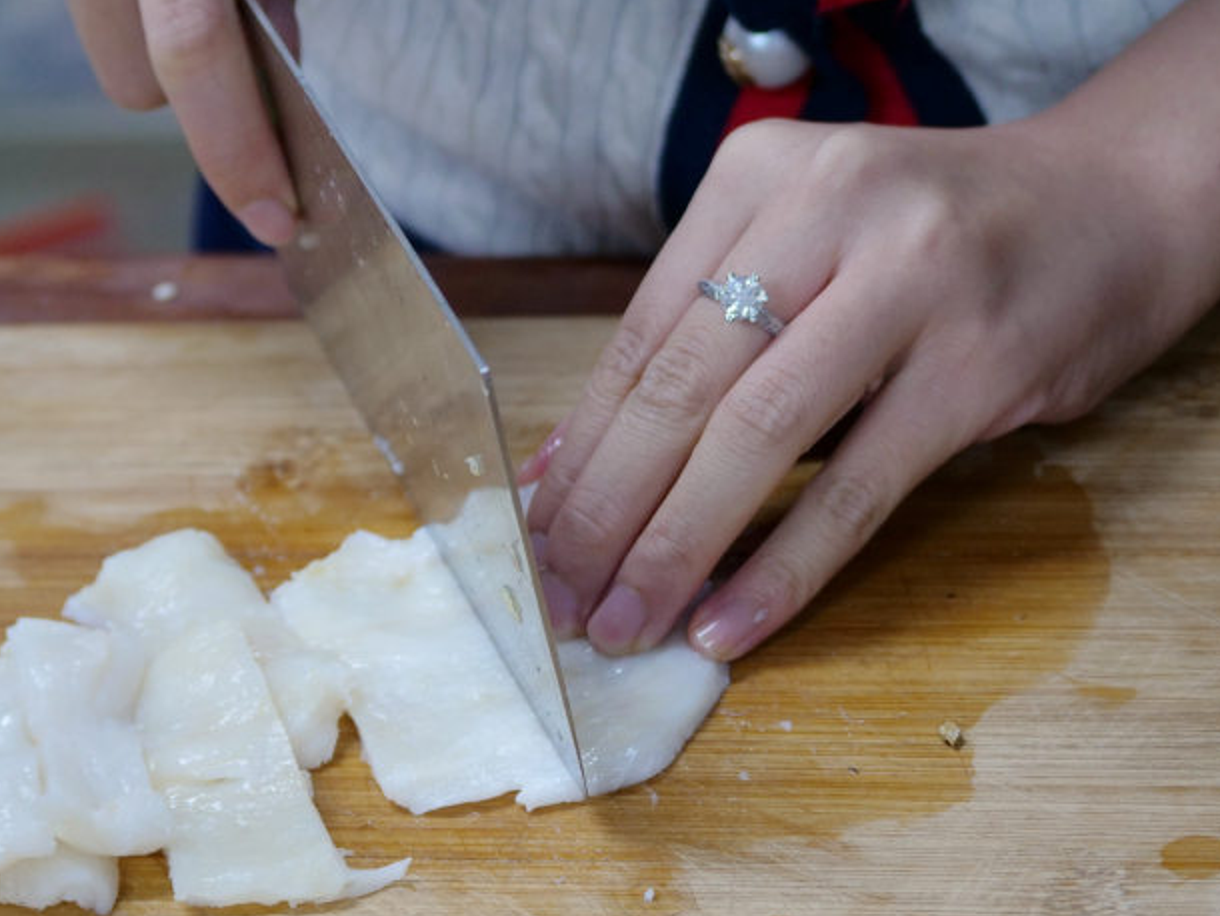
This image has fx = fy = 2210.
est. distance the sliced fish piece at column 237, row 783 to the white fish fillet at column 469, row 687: 55 mm.
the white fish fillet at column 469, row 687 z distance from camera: 486 mm.
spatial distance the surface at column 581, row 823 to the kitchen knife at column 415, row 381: 103 mm.
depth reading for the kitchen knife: 484 mm.
